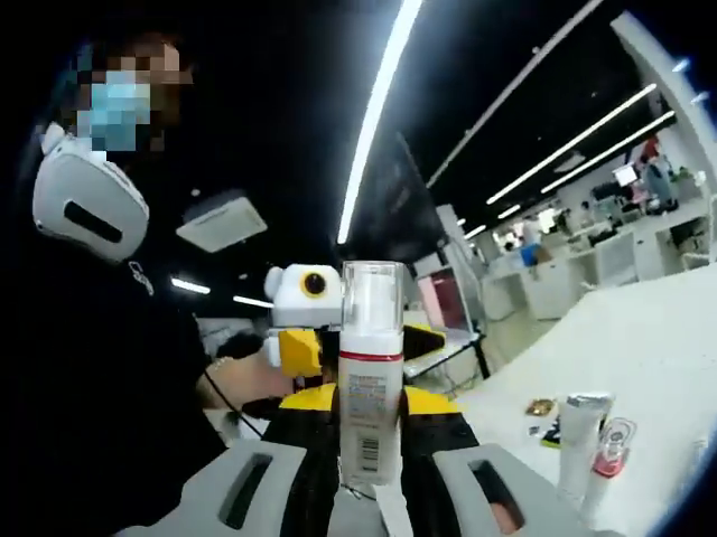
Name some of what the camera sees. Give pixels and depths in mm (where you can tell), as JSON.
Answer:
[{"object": "person", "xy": [101, 369]}, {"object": "pump bottle", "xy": [370, 375], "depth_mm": 97}]

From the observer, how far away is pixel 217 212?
2.090 metres

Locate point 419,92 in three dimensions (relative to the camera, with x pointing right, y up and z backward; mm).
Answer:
(505, 2024, -1934)

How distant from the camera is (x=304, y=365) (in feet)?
0.409

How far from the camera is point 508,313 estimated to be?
11.501 ft

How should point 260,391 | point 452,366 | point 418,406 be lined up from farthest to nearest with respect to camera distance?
point 452,366 → point 260,391 → point 418,406

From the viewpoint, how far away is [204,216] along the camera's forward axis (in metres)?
2.033

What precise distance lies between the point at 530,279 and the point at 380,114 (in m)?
2.561

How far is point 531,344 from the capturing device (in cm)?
212.4

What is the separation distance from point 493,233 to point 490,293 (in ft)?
8.079

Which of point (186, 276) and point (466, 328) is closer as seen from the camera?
point (466, 328)

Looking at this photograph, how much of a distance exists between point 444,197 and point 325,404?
537.3cm

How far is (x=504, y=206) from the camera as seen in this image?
521.8 cm

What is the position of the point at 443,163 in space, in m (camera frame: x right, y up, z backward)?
(1.159, 1.904, -3.458)

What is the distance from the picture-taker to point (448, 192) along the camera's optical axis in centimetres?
467.1

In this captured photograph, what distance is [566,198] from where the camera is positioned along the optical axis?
13.051 feet

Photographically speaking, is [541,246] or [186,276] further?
[186,276]

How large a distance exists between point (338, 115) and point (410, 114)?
2.991 feet
